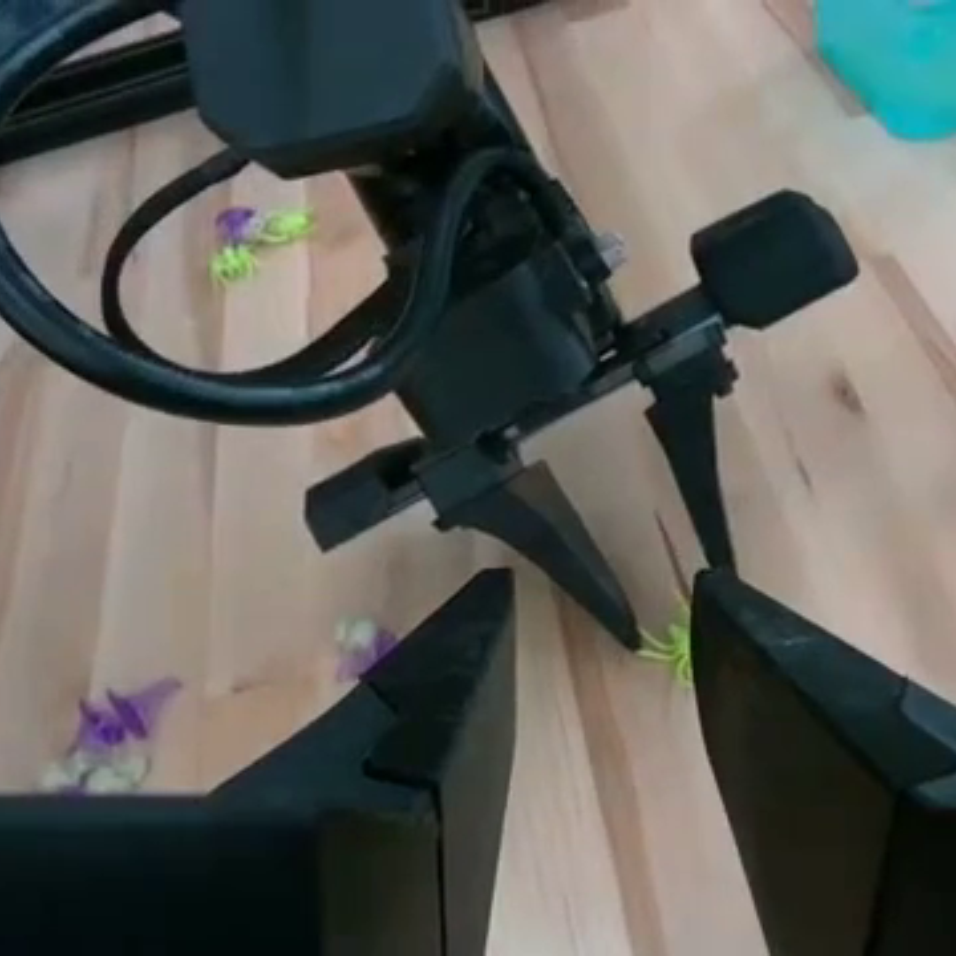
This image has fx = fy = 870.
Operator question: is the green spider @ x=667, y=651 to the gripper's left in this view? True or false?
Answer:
False
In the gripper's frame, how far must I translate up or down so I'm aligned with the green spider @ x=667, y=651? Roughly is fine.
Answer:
10 centimeters down
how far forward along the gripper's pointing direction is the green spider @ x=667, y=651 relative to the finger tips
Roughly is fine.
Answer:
About 15 centimeters
